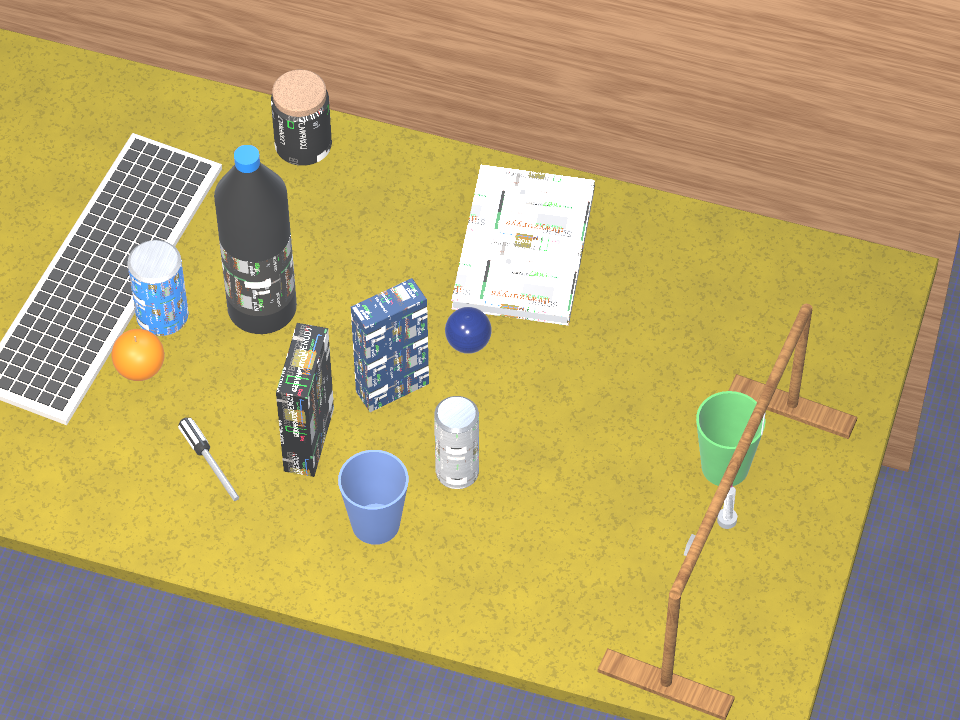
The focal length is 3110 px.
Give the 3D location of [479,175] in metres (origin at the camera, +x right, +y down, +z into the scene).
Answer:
(-0.001, -0.239, 4.034)

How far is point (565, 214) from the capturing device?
399.9 centimetres

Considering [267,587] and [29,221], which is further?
[29,221]

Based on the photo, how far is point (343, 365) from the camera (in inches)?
153.19

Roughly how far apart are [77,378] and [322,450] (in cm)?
32.1

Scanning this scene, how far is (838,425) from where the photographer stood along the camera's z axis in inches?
150.63

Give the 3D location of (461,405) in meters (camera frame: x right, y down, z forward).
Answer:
(-0.022, 0.054, 3.697)

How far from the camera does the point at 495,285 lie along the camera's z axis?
154.97 inches

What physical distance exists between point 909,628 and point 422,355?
1097 mm

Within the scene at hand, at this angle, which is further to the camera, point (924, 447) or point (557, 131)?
point (924, 447)

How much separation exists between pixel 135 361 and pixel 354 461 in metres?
0.327

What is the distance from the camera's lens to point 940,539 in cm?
464.4

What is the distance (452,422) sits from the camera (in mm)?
3684

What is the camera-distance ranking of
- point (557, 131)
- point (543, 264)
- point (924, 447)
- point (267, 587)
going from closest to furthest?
point (267, 587) < point (543, 264) < point (557, 131) < point (924, 447)

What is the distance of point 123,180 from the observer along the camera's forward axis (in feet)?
13.242

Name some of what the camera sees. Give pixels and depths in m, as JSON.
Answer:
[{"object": "bolt", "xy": [728, 511], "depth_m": 3.608}, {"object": "can", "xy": [456, 442], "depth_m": 3.697}]

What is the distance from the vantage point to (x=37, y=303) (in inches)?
154.47

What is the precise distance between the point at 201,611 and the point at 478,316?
923 mm
